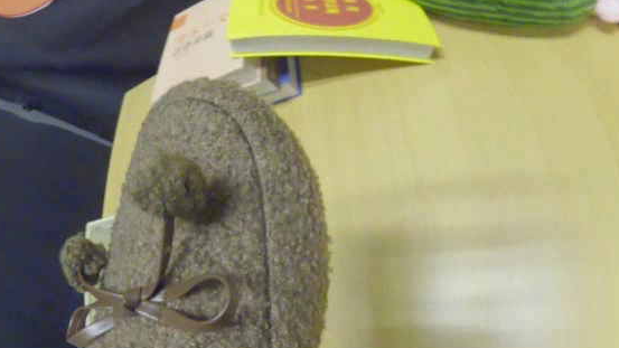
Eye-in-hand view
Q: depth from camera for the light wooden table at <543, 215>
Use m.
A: about 0.32 meters
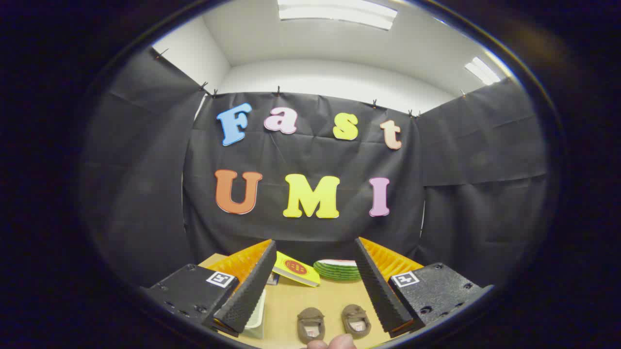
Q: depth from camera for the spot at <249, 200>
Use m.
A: about 0.93 meters
